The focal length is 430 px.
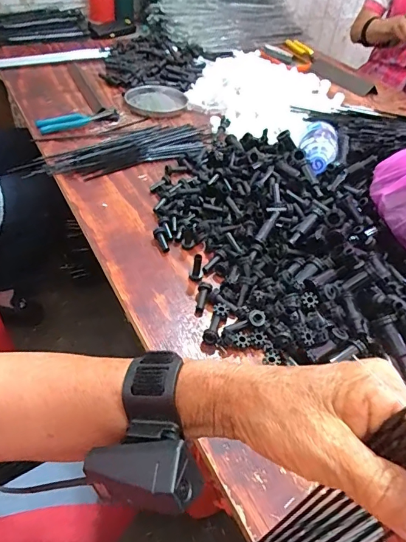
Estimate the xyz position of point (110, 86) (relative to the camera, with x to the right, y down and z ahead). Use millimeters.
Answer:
(-214, -418, 968)

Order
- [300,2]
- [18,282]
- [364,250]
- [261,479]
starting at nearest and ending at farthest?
[261,479]
[364,250]
[18,282]
[300,2]

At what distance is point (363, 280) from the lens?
0.527m

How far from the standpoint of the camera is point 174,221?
0.615 m

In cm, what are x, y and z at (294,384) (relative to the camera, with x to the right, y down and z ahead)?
(4.7, 5.9, 22.8)

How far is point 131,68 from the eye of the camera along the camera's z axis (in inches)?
40.43

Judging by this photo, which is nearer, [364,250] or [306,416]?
[306,416]

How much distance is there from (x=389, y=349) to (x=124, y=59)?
36.70 inches

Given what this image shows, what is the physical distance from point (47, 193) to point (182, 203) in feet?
1.092

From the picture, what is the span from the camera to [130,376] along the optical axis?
268mm

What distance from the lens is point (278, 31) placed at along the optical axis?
4.208ft

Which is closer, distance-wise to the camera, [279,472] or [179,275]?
[279,472]

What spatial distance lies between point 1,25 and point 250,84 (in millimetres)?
735

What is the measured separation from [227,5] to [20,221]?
2.997ft

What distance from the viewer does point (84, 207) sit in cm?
64.1

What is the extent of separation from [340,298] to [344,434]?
0.326 metres

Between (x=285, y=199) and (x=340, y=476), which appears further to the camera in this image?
(x=285, y=199)

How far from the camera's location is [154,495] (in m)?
0.222

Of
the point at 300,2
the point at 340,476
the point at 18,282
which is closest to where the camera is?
the point at 340,476

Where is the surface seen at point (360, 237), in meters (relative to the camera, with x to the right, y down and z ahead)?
(0.202, -0.043, 0.582)

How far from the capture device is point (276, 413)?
22.1 centimetres

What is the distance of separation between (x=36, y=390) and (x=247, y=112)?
772mm

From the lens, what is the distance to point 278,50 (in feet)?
3.942
